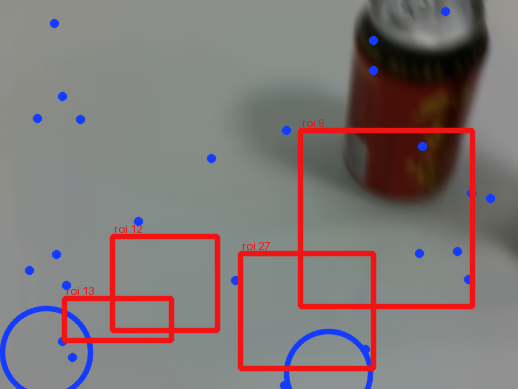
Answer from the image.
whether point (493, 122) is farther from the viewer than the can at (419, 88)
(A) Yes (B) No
A
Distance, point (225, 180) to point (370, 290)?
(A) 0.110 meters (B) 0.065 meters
A
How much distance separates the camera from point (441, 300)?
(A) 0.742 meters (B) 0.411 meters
B
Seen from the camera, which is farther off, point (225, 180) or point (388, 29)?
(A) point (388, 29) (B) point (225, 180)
B
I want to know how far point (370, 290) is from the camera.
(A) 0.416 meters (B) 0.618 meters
A
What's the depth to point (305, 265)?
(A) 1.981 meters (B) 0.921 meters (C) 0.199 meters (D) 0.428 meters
D
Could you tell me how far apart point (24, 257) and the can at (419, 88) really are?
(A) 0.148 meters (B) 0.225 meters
B
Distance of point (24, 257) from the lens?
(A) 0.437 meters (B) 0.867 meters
A
